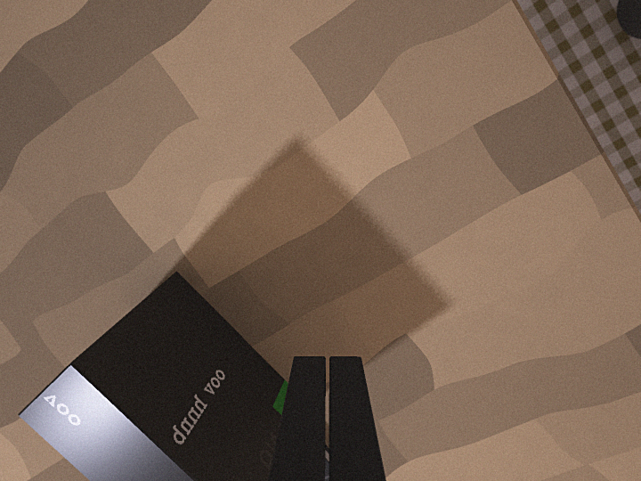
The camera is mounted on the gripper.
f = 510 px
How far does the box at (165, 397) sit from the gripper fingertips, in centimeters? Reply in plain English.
Measured at the fingertips, my distance to the box is 11.9 centimetres.
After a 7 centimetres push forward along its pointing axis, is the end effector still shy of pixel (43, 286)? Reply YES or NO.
YES
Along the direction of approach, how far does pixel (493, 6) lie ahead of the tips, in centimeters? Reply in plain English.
In the pointing direction, the distance still to close between the jaws and pixel (493, 6) is 11.4 centimetres.
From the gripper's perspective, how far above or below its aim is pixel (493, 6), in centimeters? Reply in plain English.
From the hand camera's perspective, pixel (493, 6) is offset from the gripper centerline by 11.2 centimetres up.
